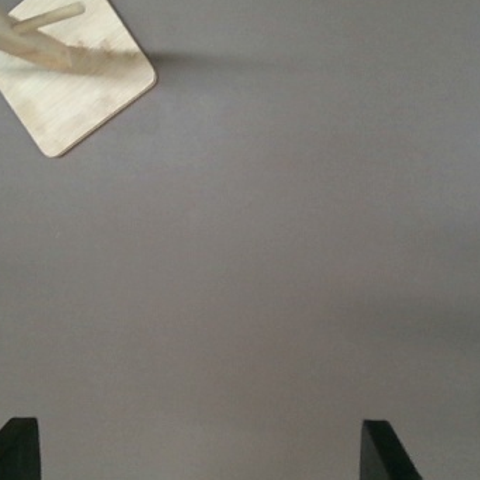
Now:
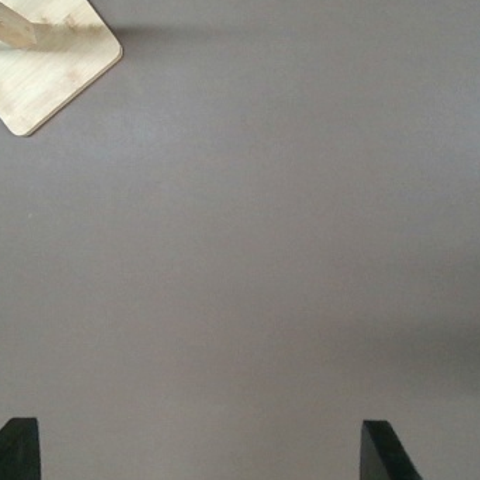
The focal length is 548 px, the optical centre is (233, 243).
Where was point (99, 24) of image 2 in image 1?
[134, 50]
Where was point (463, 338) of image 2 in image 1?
out of view
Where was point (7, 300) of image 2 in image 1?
[32, 315]
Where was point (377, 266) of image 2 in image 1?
[400, 306]
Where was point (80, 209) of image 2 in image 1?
[107, 231]
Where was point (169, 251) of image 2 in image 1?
[193, 278]
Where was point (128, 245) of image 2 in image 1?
[153, 270]
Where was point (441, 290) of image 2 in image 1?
[462, 334]
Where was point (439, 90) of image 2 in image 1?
[475, 135]
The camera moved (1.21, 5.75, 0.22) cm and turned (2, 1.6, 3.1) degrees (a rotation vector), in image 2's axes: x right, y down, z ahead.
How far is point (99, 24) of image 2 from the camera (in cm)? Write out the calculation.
Match in image 1: (134, 50)
Lens distortion: small
Corrected for the turn = (134, 50) rotated by (-2, -1.6, -3.1) degrees = (110, 76)
Shift in y = 76 - 24 = 52 px
Pixels from centre = 76 - 243 = -167 px
Depth = (focal length · move down - pixels from centre · move ahead) / shift = (548 · 5.75 - (-167) · 0.22) / 52 = (3151 - (-36.74)) / 52 = 3187.74 / 52 = 61.3 cm
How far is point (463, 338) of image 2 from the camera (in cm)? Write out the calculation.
Match in image 1: out of view, so can't triangulate
Depth by eye ≈ 61.6 cm
